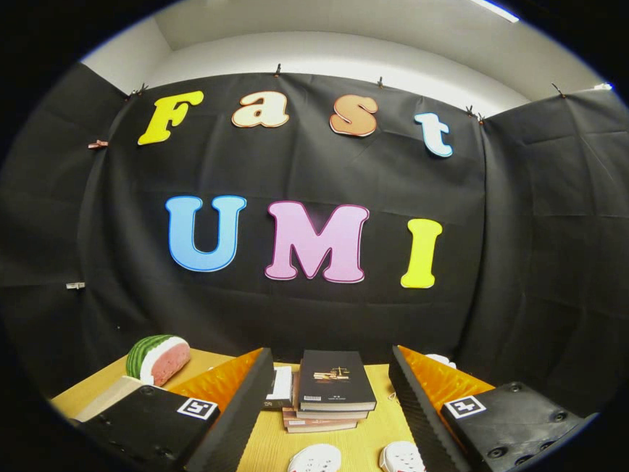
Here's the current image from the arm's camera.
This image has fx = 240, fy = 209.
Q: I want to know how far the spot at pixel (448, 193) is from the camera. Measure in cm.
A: 96.4 cm
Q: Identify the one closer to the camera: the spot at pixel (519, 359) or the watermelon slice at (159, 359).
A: the watermelon slice at (159, 359)
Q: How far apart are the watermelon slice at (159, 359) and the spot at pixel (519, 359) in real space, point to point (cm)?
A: 143.1 cm
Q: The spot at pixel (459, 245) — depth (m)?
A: 0.952 m
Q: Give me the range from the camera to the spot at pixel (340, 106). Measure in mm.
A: 938 mm
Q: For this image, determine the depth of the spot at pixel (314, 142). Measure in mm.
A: 908 mm
